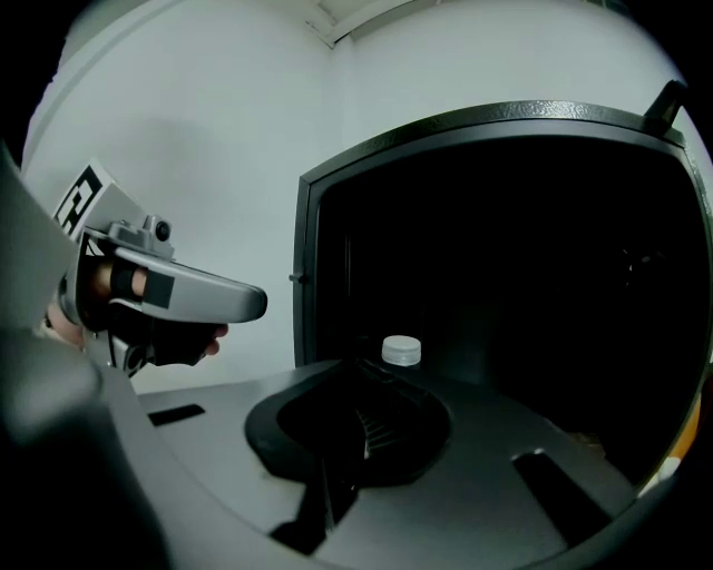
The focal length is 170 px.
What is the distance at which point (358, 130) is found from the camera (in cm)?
52.4

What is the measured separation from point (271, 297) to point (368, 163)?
1.539 feet

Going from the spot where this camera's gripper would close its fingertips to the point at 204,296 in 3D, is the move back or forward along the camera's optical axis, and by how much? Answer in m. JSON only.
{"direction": "back", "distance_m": 0.028}

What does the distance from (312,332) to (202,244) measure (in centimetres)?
39.9

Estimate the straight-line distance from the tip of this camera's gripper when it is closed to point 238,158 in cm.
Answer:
58.7

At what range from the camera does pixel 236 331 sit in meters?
0.387

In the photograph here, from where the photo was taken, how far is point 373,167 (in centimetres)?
11.0

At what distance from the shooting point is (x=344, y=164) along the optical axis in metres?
0.126

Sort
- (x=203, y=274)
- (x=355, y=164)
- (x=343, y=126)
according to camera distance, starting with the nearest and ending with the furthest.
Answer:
(x=203, y=274) < (x=355, y=164) < (x=343, y=126)

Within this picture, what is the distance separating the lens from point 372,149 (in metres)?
0.110

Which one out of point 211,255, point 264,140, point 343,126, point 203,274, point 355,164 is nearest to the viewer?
point 203,274

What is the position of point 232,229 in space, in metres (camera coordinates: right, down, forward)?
(-0.327, -0.130, 0.380)

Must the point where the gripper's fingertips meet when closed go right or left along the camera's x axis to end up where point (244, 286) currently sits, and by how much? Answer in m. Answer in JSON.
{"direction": "left", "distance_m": 0.062}

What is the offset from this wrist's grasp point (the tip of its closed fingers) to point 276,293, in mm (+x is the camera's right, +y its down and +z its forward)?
(-234, -9, 381)

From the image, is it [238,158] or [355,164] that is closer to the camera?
[355,164]

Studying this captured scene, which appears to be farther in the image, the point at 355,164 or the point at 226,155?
the point at 226,155

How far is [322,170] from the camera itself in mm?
142

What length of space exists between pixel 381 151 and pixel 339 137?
63.2 centimetres

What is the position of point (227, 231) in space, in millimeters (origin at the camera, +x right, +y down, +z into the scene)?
(-335, -126, 371)

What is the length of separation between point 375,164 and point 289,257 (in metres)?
0.475

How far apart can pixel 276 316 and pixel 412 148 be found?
52.3 centimetres

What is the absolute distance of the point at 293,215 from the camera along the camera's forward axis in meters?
0.534

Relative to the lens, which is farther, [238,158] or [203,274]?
[238,158]

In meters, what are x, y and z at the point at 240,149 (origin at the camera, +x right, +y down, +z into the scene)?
(-0.342, -0.384, 0.367)

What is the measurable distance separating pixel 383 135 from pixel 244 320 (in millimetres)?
165

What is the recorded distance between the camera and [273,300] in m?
0.479

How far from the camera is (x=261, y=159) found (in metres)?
0.425
